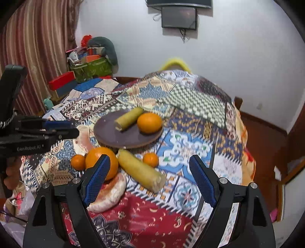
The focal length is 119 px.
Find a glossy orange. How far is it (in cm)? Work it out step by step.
Location: (149, 122)
Endpoints: (136, 123), (162, 123)
Span in the image = 162 - 136 = 26 px
Real span: about 6.6 cm
Depth = focal length * real span / span in the image = 119 * 6.6 / 26 = 30.2 cm
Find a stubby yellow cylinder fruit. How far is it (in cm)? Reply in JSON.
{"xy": [129, 118], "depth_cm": 32.4}
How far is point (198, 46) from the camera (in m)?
1.02
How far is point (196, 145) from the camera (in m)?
0.28
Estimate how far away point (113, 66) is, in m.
1.63
